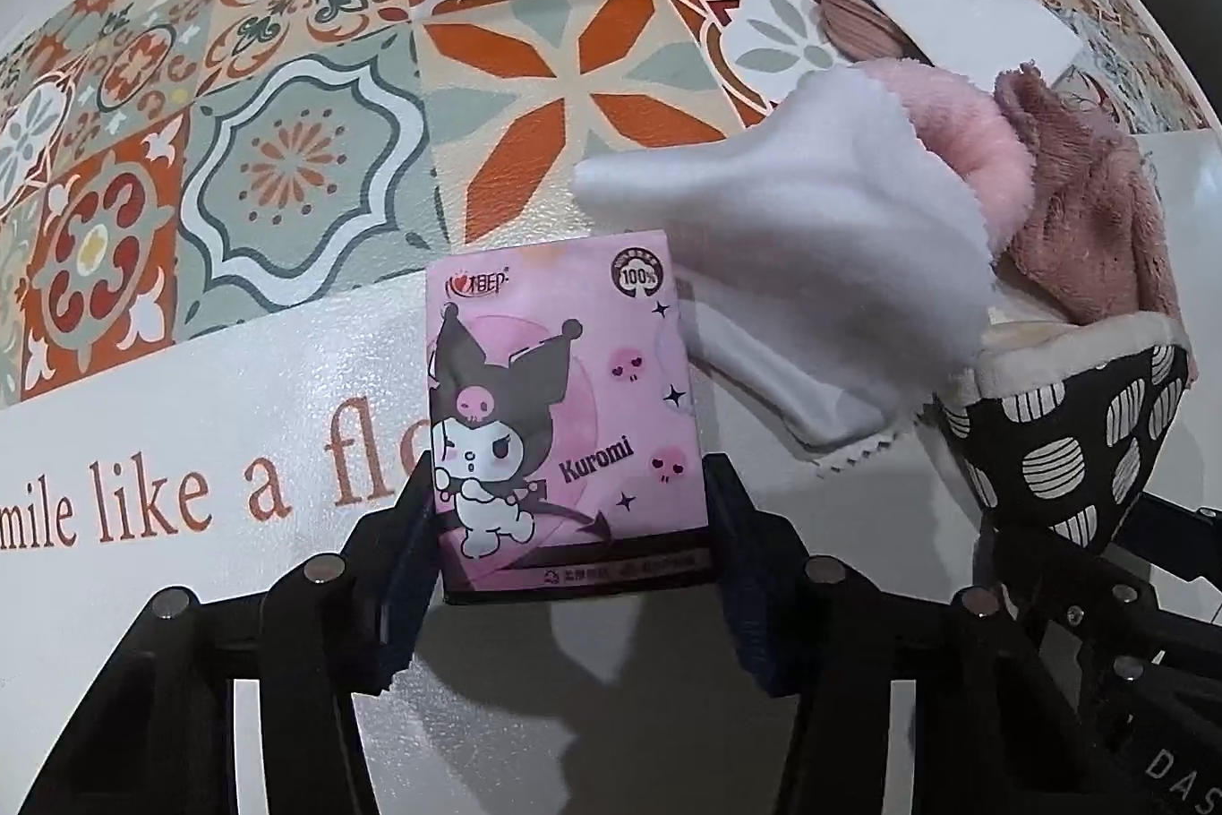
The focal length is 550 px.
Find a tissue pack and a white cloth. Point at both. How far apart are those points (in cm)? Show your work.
Tissue pack: at (568, 425), depth ≈ 10.1 cm
White cloth: at (805, 219), depth ≈ 9.3 cm
Offset across the image ≈ 5.7 cm
Depth offset = 10.1 − 9.3 = 0.8 cm
Total distance = √(offset across the image² + depth offset²) = √(5.7² + 0.8²) = 5.8 cm
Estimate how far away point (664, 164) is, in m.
0.107
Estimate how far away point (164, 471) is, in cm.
12.1
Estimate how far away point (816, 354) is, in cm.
11.4
